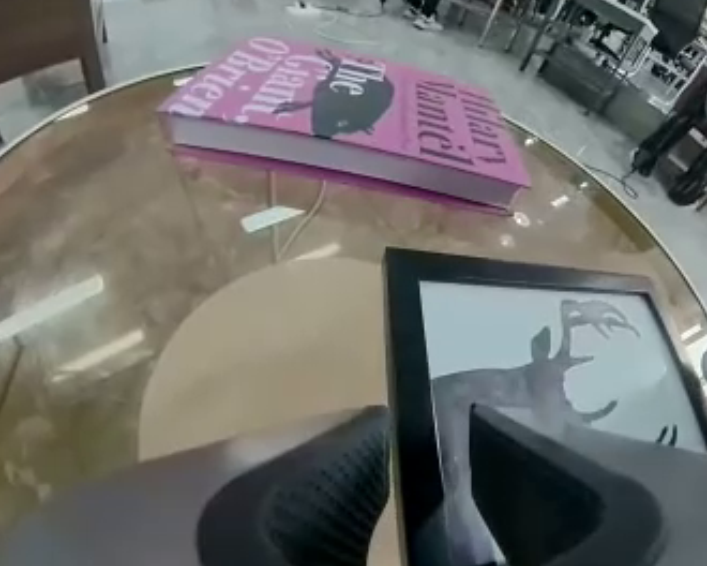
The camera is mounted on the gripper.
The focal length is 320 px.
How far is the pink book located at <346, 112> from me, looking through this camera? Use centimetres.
19.4 centimetres
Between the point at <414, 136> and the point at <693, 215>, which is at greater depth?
the point at <693, 215>
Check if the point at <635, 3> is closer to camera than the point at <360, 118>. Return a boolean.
false
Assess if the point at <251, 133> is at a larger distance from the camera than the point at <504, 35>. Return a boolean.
false
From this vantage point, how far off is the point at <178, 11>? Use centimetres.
152.2 centimetres
